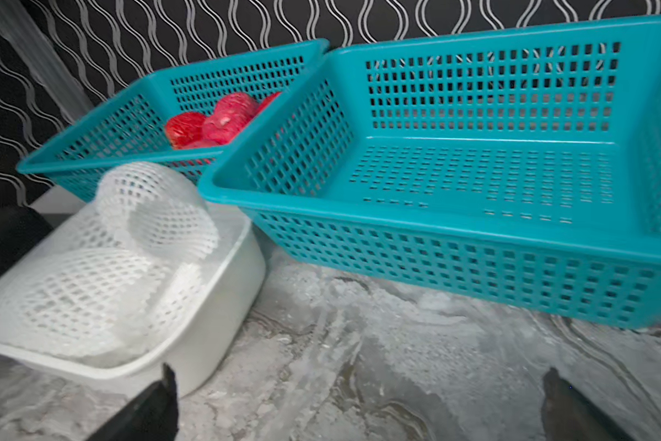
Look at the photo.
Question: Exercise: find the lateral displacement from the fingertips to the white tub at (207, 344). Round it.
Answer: Something like 12 centimetres left.

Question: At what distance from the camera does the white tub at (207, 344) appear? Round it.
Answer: Its depth is about 27 centimetres.

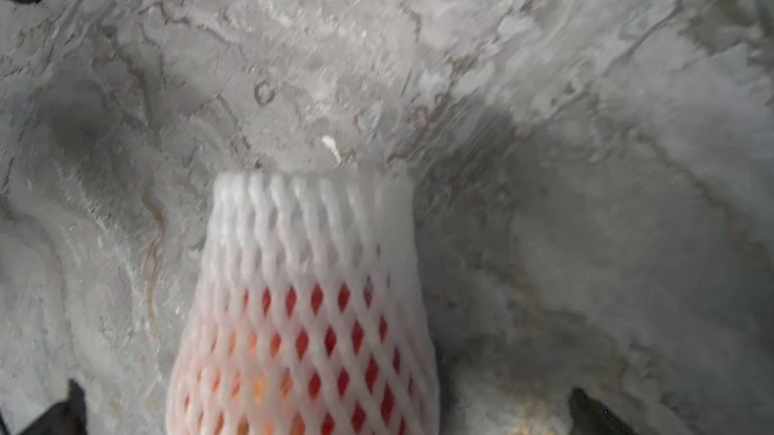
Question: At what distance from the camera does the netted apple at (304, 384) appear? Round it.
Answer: Its depth is about 12 centimetres.

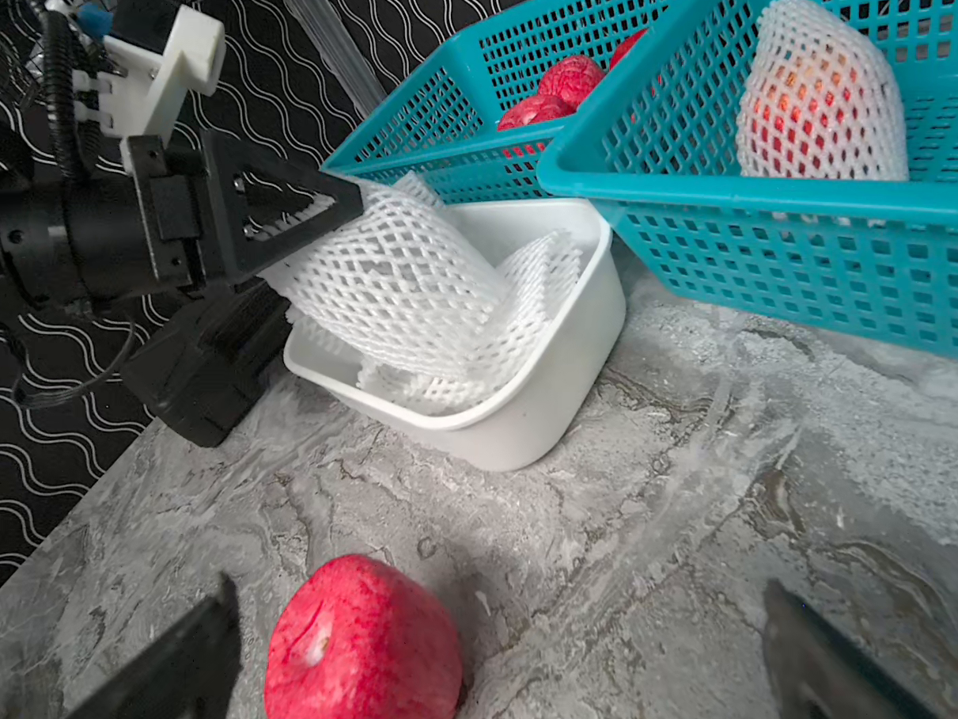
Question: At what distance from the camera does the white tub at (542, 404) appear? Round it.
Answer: Its depth is about 27 centimetres.

